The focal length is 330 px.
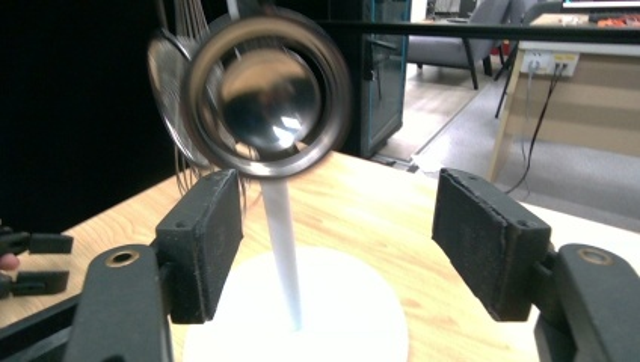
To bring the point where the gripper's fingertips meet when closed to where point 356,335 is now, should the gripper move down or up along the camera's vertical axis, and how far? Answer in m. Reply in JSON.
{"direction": "down", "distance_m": 0.136}

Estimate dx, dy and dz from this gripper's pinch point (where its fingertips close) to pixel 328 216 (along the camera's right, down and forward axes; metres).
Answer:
(0.004, 0.044, 0.357)

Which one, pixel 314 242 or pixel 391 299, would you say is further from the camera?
pixel 314 242

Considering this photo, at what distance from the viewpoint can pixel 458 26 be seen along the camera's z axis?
97.8cm

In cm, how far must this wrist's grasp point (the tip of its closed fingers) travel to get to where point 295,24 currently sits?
9.9

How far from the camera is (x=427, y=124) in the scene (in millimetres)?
2371

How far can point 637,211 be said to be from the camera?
143.3 centimetres

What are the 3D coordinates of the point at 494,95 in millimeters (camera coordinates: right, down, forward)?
(1484, -721, 2764)

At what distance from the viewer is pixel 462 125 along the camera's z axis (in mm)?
2292

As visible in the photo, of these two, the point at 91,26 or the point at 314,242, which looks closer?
the point at 314,242

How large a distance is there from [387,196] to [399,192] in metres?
0.023

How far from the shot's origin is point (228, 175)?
96 millimetres

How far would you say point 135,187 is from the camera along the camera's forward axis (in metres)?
1.163

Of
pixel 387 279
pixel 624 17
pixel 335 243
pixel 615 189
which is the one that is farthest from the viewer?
pixel 615 189

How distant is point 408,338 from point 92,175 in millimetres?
1102

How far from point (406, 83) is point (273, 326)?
10.634 ft

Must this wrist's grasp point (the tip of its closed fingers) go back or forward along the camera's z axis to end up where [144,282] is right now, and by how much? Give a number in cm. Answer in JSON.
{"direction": "back", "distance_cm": 5.3}

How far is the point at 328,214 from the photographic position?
1.554 feet

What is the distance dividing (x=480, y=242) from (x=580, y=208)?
1.814 meters

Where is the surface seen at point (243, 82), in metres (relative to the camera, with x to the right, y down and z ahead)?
(-0.040, -0.053, 0.176)

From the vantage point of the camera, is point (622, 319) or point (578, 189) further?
point (578, 189)

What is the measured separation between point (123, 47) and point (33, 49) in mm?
221

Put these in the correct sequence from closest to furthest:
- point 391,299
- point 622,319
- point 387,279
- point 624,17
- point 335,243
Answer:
point 622,319 < point 391,299 < point 387,279 < point 335,243 < point 624,17

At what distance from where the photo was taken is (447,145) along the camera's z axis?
2.062 metres

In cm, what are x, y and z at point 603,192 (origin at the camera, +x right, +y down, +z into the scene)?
(136.4, 5.6, 156.4)

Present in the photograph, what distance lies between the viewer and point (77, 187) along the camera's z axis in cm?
101.6

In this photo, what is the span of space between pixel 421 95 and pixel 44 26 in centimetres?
265.1
